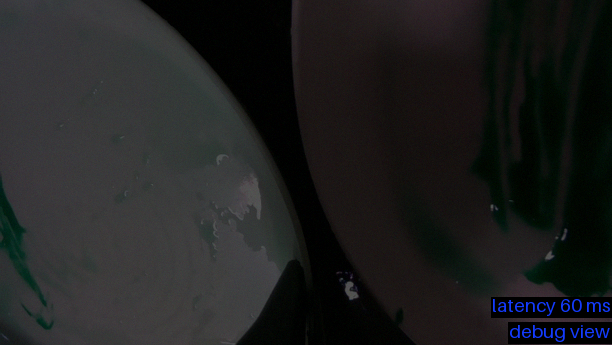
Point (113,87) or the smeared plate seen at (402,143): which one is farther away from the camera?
point (113,87)
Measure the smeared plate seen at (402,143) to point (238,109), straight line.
4.7 centimetres
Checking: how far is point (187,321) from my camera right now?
12.5 centimetres
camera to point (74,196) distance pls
12.4 centimetres
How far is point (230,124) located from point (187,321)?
8.5 centimetres
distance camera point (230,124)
9.4 centimetres
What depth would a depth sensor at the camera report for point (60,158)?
12.0 centimetres
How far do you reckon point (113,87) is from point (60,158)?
4.3 centimetres
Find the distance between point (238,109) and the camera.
9.1 centimetres
